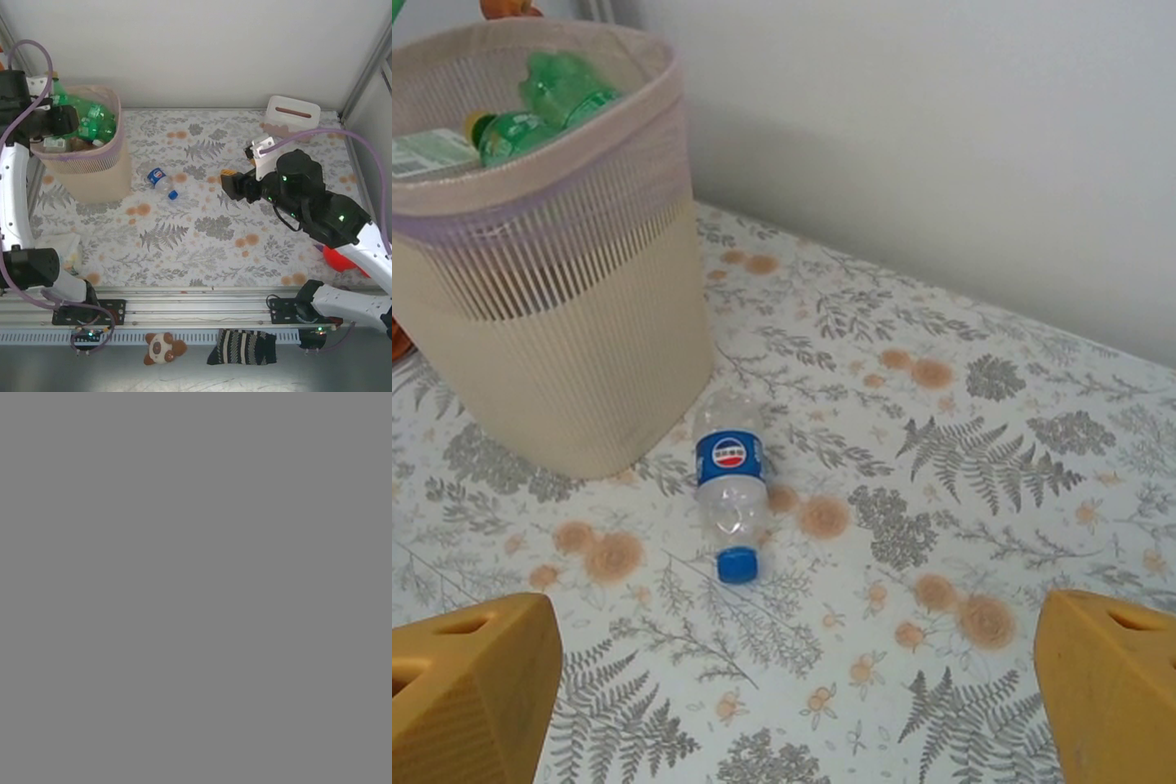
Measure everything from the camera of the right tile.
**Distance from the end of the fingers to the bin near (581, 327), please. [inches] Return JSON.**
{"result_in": 15.6}

